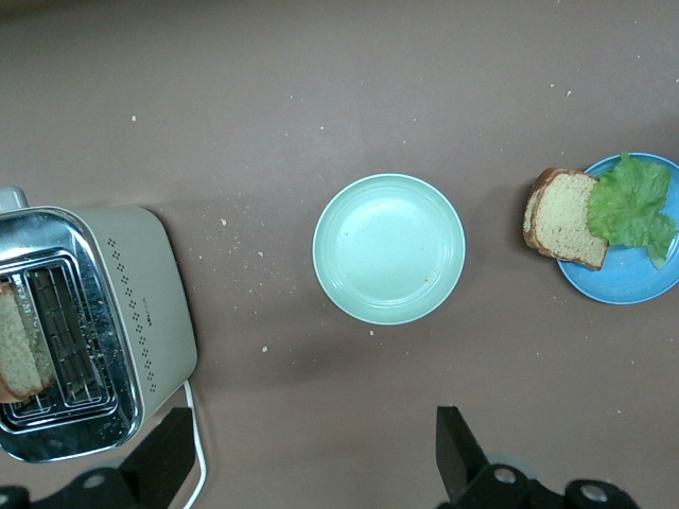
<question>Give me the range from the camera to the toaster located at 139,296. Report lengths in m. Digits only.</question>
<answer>0.434</answer>
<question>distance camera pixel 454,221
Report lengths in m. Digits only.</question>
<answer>0.530</answer>
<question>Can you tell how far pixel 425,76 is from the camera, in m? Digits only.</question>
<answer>0.530</answer>
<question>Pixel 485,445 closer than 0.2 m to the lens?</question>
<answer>no</answer>
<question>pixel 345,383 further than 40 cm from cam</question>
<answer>yes</answer>
